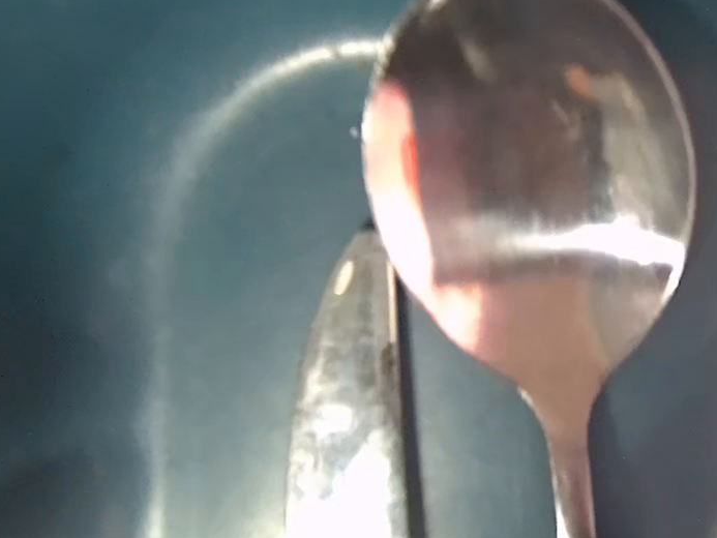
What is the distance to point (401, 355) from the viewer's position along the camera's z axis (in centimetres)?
9.1

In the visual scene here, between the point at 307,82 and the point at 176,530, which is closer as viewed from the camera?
the point at 307,82

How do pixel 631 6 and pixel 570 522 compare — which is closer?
pixel 631 6

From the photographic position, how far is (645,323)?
73mm

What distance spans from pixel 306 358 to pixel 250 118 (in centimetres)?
2.8

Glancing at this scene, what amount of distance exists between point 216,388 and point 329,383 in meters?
0.01

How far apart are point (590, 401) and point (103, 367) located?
0.06m

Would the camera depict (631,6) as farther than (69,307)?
No

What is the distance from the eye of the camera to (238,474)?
103 mm

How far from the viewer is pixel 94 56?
0.08 metres

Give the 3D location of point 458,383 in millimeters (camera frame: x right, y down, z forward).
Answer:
(13, 14, 90)

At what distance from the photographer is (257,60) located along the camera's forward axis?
0.08 metres

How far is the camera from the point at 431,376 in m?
0.09

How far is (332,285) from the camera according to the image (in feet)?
0.30

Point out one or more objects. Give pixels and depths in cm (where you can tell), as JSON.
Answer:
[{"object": "knife", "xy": [354, 492], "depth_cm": 9.7}, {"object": "spoon", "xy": [530, 192]}]

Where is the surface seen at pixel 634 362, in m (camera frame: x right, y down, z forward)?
(0.032, 0.011, 0.078)

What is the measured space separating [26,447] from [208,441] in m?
0.02

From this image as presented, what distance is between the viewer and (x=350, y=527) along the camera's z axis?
98mm
